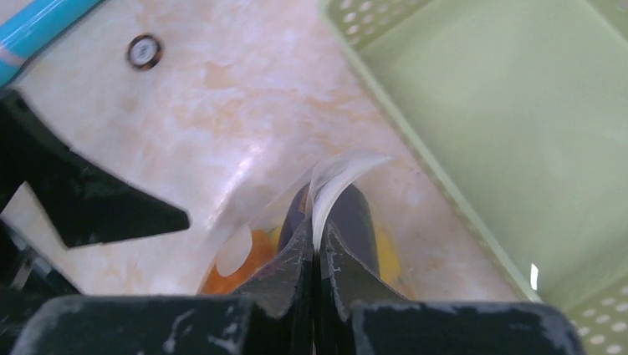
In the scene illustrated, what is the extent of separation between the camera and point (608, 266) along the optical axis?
0.849ft

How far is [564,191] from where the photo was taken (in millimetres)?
273

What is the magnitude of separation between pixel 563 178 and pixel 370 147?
0.154m

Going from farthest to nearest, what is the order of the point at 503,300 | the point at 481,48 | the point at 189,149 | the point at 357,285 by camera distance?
the point at 189,149 → the point at 481,48 → the point at 503,300 → the point at 357,285

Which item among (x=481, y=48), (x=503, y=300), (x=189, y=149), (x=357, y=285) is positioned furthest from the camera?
(x=189, y=149)

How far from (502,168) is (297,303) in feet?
0.883

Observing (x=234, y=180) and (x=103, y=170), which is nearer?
(x=103, y=170)

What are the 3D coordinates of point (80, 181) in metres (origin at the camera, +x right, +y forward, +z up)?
(-0.135, 0.212, -0.002)

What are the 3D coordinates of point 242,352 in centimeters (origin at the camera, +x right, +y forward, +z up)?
(-0.6, 3.1, -1.5)

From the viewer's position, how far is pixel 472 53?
0.997 feet

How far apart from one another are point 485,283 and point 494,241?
8.2 centimetres

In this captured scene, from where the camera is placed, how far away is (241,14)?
0.360 m

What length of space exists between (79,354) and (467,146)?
30.4cm

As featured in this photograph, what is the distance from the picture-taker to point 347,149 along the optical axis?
1.038 feet

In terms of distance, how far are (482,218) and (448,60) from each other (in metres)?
0.138

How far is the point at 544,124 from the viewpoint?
0.929 feet

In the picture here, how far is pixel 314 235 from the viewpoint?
4.72 inches

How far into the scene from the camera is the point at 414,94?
310 millimetres

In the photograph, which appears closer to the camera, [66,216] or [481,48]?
[66,216]

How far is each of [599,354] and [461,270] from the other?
10.0cm

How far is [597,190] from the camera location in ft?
0.879

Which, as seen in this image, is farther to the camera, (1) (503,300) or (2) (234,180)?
(2) (234,180)

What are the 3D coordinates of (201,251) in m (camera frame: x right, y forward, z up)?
(-0.102, 0.331, -0.066)
